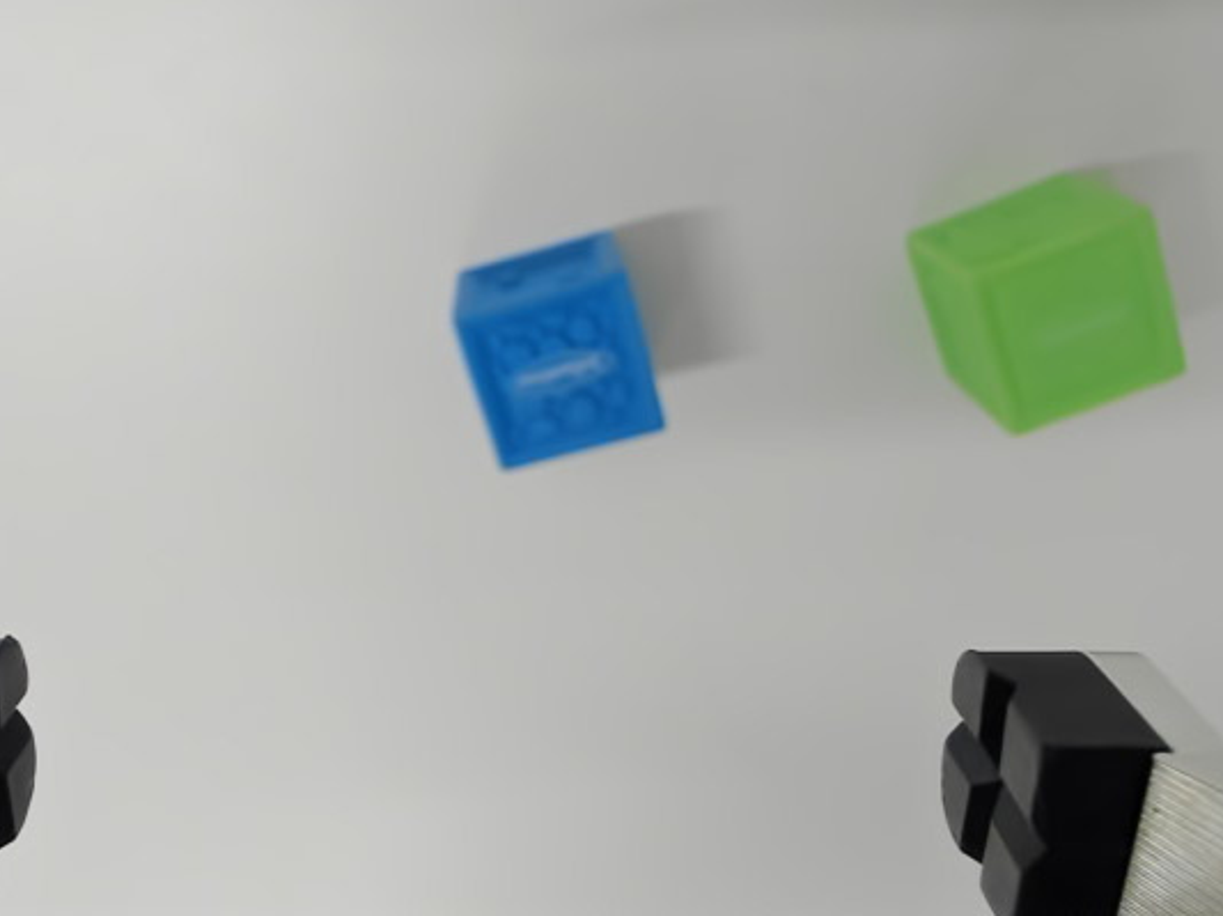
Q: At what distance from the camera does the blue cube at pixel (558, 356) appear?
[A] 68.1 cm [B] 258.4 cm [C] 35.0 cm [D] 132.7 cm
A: [C]
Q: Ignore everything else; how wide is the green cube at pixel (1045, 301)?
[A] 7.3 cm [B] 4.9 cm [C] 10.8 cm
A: [A]
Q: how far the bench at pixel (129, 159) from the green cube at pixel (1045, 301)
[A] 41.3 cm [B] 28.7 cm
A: [B]
